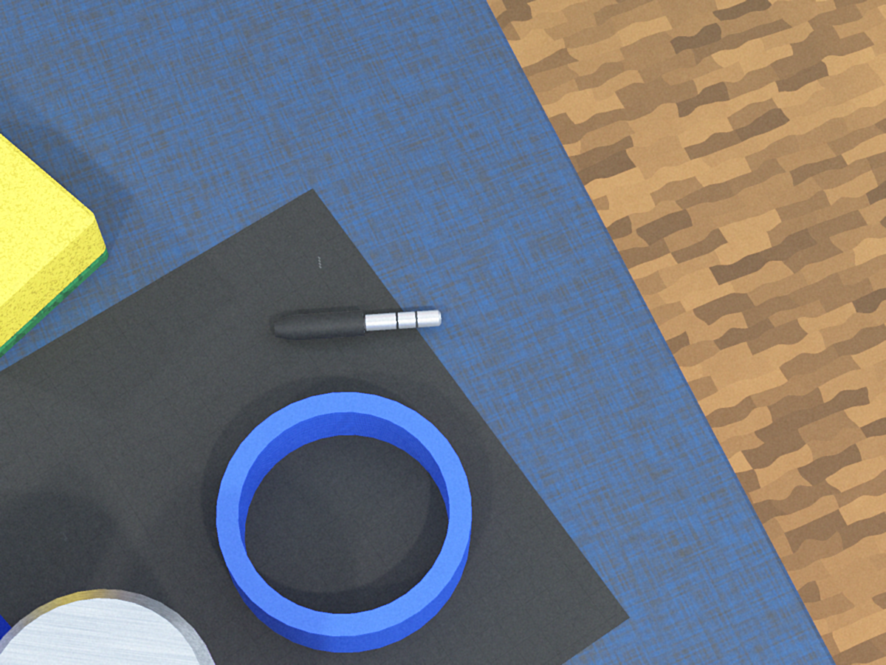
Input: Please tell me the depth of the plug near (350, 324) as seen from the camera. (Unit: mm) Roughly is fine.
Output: about 675 millimetres
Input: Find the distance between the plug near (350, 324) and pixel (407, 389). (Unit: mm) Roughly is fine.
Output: about 34 millimetres
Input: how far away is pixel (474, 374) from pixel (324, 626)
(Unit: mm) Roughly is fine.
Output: about 120 millimetres
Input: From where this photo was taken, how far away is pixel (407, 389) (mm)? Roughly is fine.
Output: about 674 millimetres
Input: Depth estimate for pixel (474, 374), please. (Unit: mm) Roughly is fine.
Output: about 677 millimetres
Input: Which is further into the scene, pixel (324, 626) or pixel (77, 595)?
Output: pixel (324, 626)
